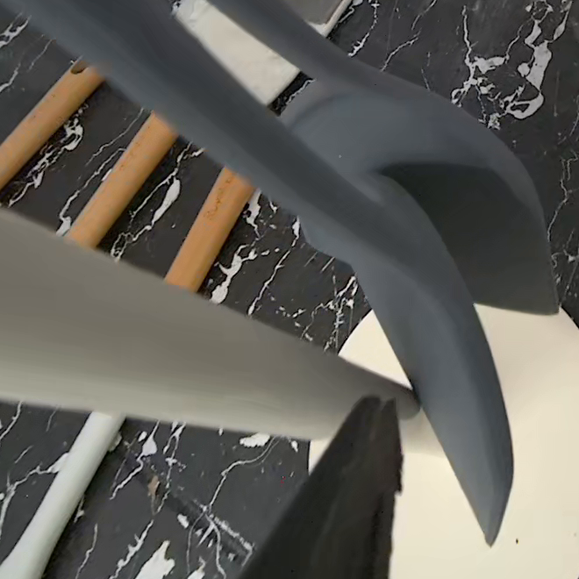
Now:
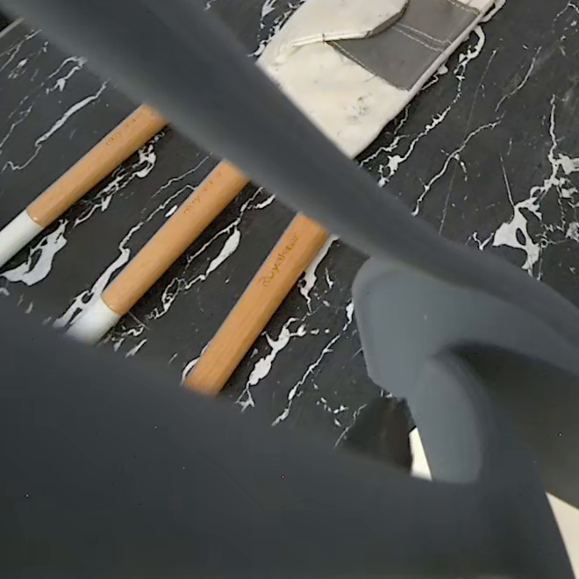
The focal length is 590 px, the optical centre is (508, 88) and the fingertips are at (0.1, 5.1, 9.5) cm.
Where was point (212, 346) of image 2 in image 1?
[167, 281]
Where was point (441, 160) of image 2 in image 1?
[366, 81]
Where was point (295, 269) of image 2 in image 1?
[238, 201]
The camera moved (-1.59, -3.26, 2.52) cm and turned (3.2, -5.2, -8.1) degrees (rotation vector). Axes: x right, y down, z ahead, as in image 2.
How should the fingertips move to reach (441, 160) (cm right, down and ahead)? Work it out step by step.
Match in image 1: (366, 81)
Lens distortion: small, but non-square pixels can throw off triangulation
Depth by eye ≈ 34.8 cm
Right of the camera ≈ -3.9 cm
Down from the camera ≈ 4.0 cm
From the fingertips = (right, down, depth) - fingertips = (-3.9, 4.0, 34.8) - (0.1, 5.1, 9.5) = (-4.0, -1.1, 25.3) cm
Between the fingers? no
